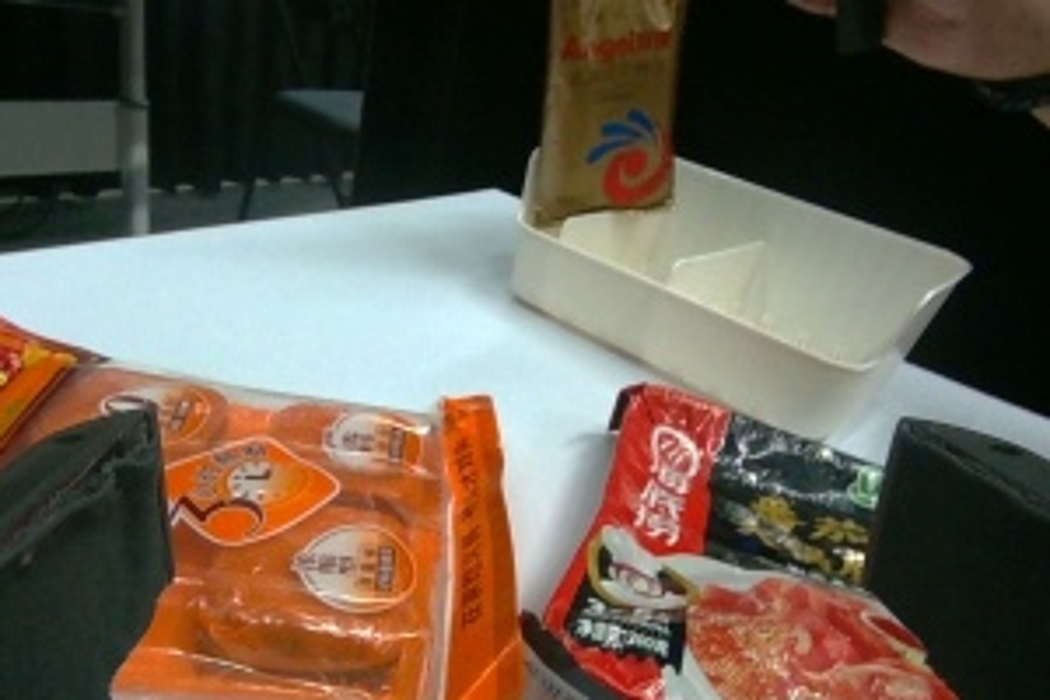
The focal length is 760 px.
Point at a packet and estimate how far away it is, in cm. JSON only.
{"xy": [603, 162], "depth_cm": 46.8}
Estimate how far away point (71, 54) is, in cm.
185.8
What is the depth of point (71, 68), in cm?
187.2
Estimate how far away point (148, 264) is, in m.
0.436
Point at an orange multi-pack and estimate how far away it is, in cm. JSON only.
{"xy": [337, 603], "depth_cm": 21.3}
